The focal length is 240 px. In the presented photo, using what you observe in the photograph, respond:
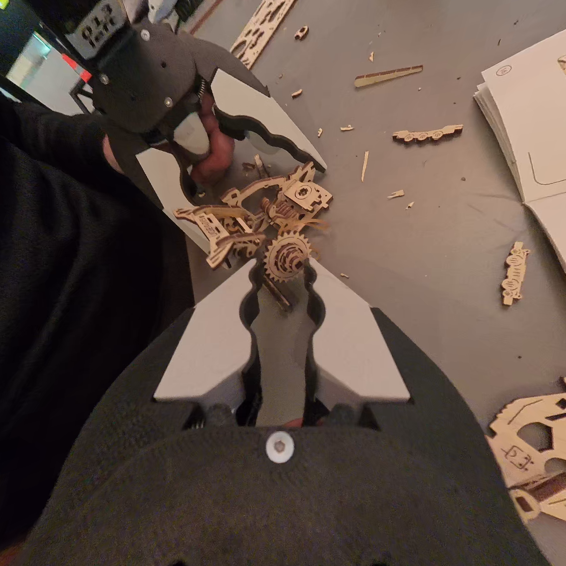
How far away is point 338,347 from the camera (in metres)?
0.08

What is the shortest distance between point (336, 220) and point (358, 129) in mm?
85

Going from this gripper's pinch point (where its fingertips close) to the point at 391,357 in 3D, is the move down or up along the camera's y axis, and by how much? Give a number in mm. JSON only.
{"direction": "down", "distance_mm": 38}

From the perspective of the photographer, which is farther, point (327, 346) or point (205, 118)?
point (205, 118)

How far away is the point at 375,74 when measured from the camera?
0.651ft

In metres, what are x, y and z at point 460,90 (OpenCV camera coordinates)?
(0.120, -0.131, 0.161)

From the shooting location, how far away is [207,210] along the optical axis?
15.1cm

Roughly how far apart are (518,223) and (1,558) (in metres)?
0.55

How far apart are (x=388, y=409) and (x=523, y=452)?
81mm

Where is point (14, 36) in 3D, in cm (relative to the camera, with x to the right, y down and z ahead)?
(-261.7, -239.6, 231.0)

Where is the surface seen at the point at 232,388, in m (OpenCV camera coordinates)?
(-0.014, 0.030, 0.067)

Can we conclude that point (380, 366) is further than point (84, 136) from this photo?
No

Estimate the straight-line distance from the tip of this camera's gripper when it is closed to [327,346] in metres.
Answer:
0.08

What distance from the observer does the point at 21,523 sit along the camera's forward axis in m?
0.21

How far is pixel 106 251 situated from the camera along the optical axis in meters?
0.24

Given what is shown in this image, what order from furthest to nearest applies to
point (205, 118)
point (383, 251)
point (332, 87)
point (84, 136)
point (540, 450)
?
1. point (84, 136)
2. point (332, 87)
3. point (205, 118)
4. point (383, 251)
5. point (540, 450)

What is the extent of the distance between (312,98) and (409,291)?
8.62 inches

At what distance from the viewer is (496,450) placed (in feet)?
0.32

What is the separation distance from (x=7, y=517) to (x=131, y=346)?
15.3 cm

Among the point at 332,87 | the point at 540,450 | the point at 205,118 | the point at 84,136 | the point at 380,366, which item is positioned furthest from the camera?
the point at 84,136

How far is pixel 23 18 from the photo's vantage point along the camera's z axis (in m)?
2.26

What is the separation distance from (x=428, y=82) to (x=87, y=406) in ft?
1.27

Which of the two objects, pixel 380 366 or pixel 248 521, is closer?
pixel 248 521

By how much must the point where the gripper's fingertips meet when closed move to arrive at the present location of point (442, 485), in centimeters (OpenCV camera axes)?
(2.9, 5.3, -10.8)

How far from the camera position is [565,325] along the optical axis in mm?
101

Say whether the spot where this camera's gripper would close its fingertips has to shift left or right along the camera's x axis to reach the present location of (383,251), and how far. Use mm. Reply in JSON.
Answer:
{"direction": "right", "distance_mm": 63}

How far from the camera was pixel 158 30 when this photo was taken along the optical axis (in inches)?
6.25
